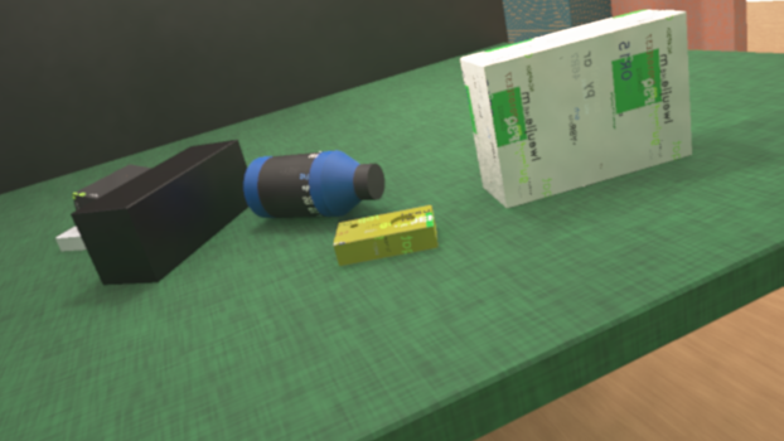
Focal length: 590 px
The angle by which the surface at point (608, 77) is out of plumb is 0 degrees.
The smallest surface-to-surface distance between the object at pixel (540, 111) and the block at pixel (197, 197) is 0.235 metres.
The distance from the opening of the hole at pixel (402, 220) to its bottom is 0.003 metres.
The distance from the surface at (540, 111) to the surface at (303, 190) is 0.195 metres.
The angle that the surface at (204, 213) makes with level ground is 90 degrees.
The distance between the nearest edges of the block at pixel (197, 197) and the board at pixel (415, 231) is 0.142 metres.
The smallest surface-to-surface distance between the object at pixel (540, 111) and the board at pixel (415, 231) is 0.054 metres.
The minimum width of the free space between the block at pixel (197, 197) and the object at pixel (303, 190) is 0.039 metres.
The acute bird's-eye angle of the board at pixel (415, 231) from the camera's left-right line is 2 degrees.
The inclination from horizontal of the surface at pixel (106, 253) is 90 degrees.
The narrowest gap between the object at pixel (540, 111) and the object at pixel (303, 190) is 0.078 metres.
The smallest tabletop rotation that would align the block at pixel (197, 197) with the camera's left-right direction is 72 degrees.
